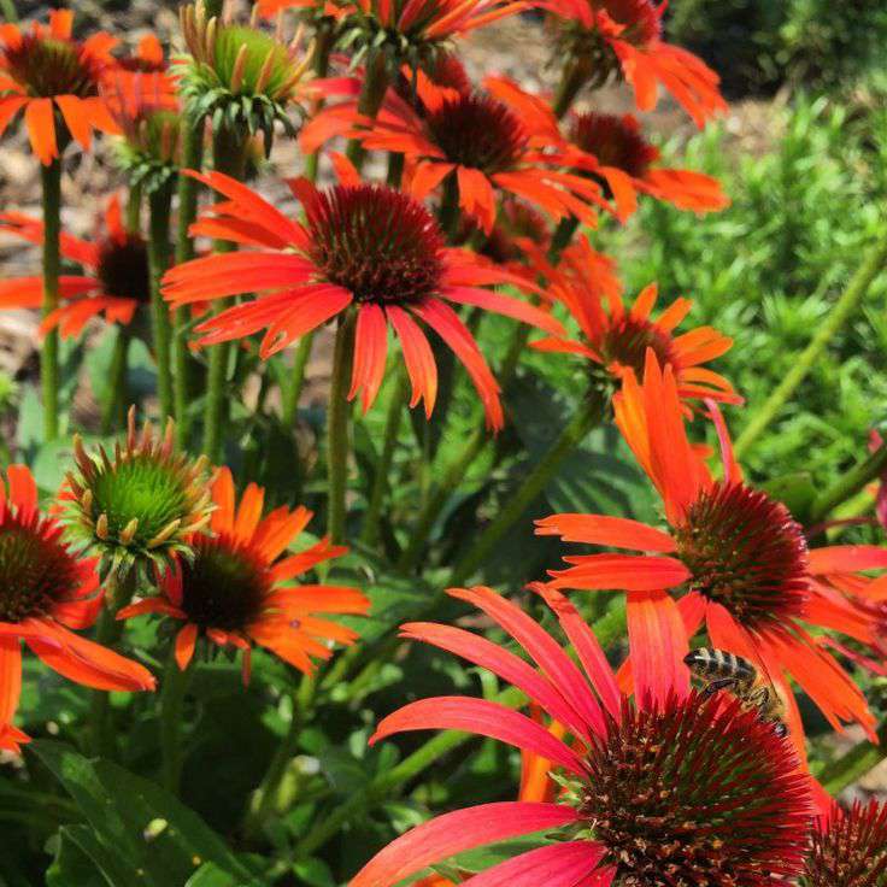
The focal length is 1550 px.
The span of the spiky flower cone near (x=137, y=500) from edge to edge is 0.03 meters.
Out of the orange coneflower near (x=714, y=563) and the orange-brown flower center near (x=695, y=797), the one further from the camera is the orange coneflower.
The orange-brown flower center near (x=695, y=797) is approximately 0.03 meters in width.
